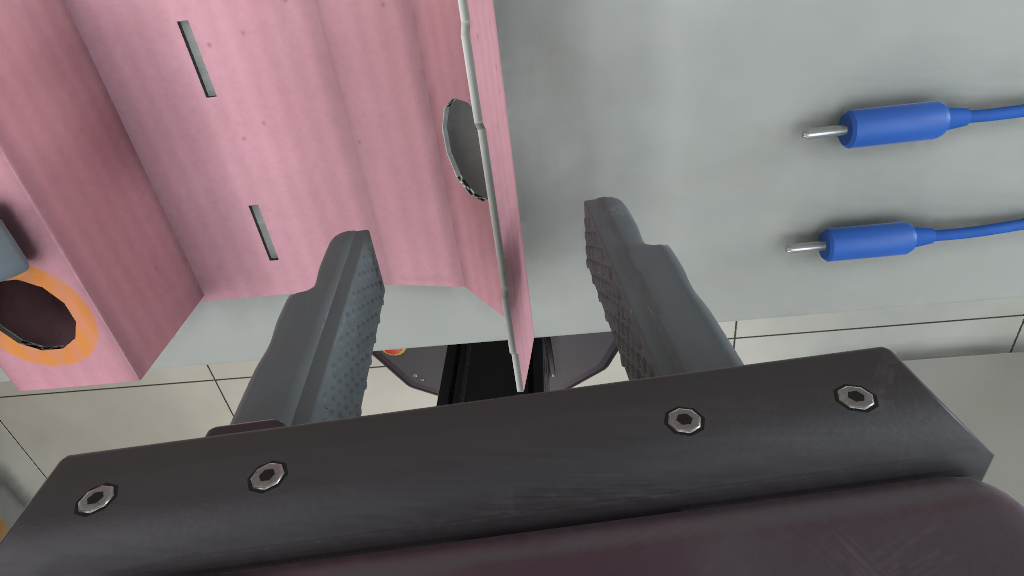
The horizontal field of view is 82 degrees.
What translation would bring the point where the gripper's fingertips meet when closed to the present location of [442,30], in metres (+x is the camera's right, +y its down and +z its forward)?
(-0.011, -0.061, 0.004)

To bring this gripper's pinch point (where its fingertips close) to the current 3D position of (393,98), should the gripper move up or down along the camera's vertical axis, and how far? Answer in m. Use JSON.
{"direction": "up", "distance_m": 0.051}

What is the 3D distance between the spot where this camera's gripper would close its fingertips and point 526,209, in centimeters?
6.3

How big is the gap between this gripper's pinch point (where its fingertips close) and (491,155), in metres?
0.033

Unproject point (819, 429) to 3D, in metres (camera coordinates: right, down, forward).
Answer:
(0.035, 0.016, 0.068)

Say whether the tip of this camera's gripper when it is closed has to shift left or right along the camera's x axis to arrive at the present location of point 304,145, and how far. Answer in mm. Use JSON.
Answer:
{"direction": "left", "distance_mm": 65}

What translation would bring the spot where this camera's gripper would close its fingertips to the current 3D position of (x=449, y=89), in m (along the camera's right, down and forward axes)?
(-0.010, -0.048, 0.015)

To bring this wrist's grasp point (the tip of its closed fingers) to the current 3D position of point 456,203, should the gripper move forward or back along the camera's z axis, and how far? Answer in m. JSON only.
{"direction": "forward", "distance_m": 0.043}

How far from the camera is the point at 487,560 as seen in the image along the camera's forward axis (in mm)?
58

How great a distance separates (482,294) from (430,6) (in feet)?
0.320

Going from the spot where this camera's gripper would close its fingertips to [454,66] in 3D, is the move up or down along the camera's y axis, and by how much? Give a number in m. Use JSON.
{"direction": "up", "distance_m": 0.052}

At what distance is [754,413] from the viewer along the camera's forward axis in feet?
0.232

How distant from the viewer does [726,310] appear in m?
0.245

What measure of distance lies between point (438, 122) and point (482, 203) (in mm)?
31

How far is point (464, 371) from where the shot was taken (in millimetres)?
923

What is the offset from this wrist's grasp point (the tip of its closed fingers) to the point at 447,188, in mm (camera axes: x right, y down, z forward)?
(-14, -23, 45)

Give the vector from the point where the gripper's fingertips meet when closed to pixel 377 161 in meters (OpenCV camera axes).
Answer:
(-0.039, -0.033, 0.046)

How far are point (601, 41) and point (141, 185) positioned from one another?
0.554 ft

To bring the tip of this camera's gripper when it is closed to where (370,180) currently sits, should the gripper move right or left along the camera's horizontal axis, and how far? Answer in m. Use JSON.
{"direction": "left", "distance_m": 0.043}

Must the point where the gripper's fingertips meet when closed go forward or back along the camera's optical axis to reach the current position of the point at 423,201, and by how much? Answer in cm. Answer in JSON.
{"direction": "forward", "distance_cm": 5.1}
